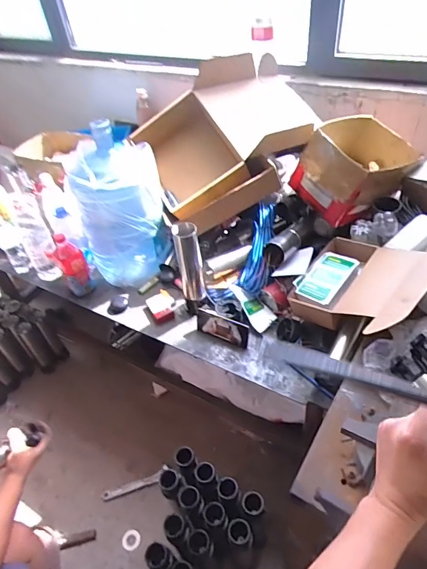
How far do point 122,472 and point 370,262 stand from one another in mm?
1231

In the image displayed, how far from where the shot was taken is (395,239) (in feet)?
3.487

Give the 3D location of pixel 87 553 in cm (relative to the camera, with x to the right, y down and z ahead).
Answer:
(-43.6, 93.2, 136.9)

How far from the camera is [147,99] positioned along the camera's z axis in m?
2.019

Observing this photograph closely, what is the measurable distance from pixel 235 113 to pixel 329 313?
0.788 metres

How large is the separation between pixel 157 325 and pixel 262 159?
0.612m

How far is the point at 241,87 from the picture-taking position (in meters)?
1.444

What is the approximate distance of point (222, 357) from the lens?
3.622 feet

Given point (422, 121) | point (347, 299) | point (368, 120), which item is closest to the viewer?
point (347, 299)

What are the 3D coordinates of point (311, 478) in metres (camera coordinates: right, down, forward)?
(0.184, 0.365, 0.743)

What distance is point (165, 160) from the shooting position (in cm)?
143.2

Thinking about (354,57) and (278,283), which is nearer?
(278,283)

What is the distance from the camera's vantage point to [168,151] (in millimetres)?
1426

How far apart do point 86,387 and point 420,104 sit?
5.604ft

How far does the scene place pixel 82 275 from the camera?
1.291m

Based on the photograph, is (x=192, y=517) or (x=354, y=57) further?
(x=354, y=57)

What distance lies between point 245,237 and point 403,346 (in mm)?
613

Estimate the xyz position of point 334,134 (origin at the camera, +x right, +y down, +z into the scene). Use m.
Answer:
(0.416, -0.513, 1.352)

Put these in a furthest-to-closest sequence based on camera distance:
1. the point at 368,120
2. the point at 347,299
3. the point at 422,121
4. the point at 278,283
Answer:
the point at 422,121
the point at 368,120
the point at 278,283
the point at 347,299

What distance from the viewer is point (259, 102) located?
4.652ft

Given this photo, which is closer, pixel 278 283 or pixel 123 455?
pixel 278 283

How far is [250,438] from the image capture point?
1.502 metres

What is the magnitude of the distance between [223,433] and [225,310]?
0.669 meters
